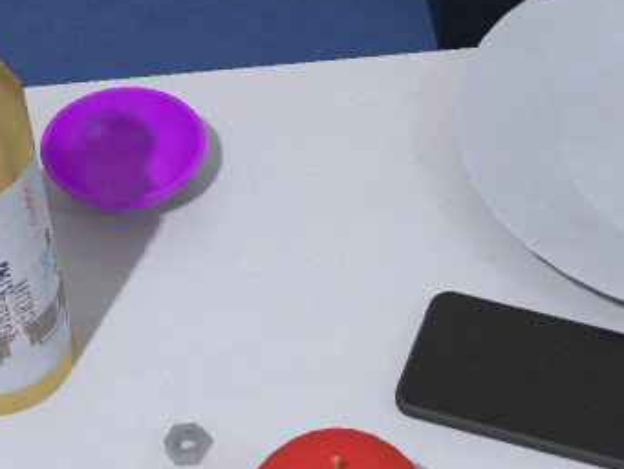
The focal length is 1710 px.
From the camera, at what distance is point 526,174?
0.823 meters

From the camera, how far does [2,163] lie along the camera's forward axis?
65.1cm

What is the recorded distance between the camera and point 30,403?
29.46 inches

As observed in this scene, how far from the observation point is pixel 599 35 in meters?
0.893

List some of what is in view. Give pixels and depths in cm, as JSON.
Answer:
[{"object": "nut", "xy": [185, 435], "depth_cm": 73.3}, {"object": "bowl", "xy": [123, 147], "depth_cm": 85.2}]

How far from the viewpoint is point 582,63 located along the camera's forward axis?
883mm
